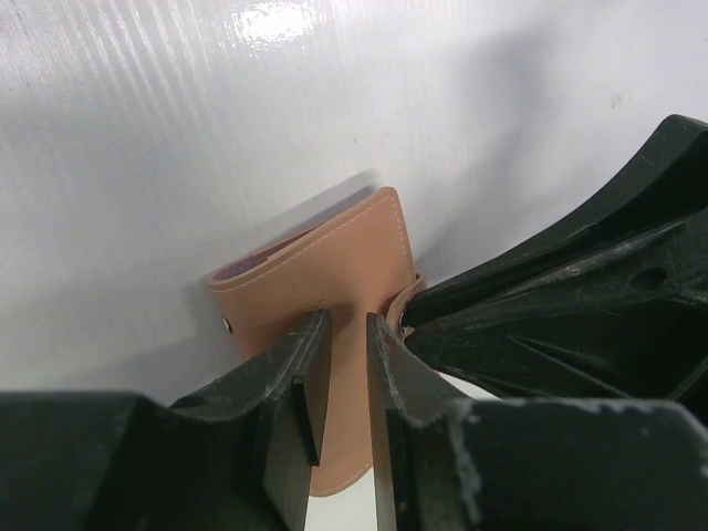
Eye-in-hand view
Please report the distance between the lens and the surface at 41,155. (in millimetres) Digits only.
102
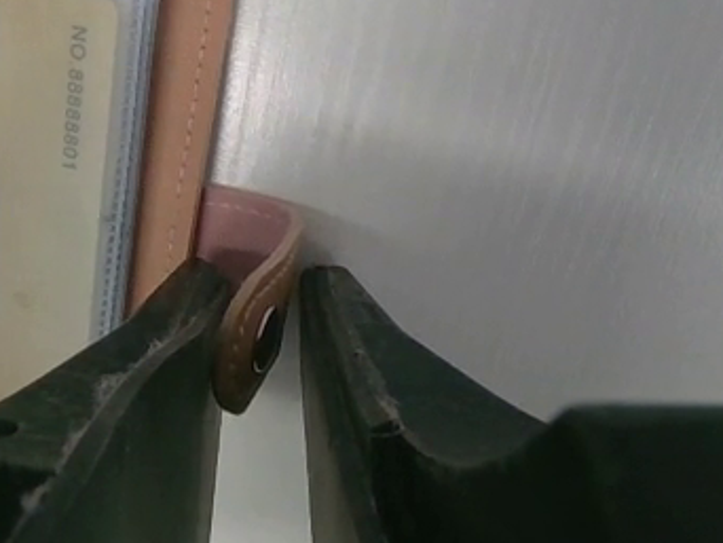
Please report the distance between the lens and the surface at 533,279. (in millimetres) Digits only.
153
